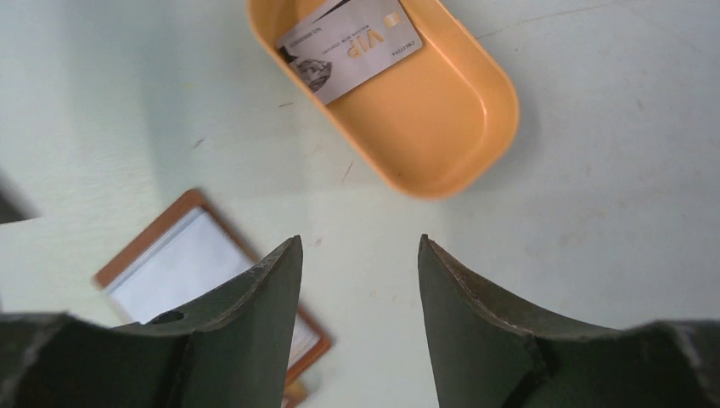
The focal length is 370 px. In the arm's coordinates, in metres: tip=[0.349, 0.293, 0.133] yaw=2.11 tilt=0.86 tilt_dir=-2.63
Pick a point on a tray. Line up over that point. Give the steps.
Tray: at (496, 118)
Where the gripper would land: (354, 220)
Gap right in the image ≈ 0.099 m
Gap up in the image ≈ 0.074 m
Image right, in the arm's axes = (cos(yaw), sin(yaw)) = (cos(2.11), sin(2.11)) = (-0.513, 0.858)
Image up, in the arm's axes = (-sin(yaw), cos(yaw)) = (-0.858, -0.513)
Move = gap right × image right + gap up × image up = 0.099 × (-0.513, 0.858) + 0.074 × (-0.858, -0.513) = (-0.114, 0.047) m
Goal = tip + move = (0.349, 0.293) + (-0.114, 0.047) = (0.235, 0.340) m
Length of the move = √((-0.114)² + 0.047²) = 0.123 m
Lined up already (within 0.02 m)? 0.123 ≥ 0.02, so no
